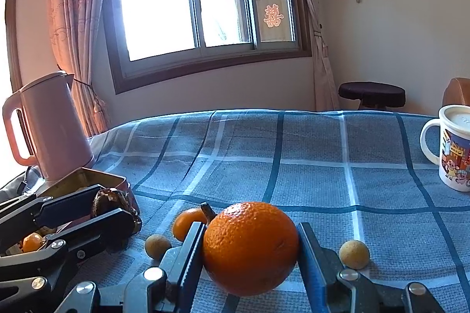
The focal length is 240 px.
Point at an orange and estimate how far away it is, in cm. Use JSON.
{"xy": [251, 241], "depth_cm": 9.3}
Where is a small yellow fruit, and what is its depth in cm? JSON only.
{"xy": [353, 252], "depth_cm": 17.4}
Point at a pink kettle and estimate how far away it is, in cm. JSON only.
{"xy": [61, 146], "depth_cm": 38.0}
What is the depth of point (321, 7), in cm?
196.9
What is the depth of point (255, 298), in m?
0.167
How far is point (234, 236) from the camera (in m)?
0.095
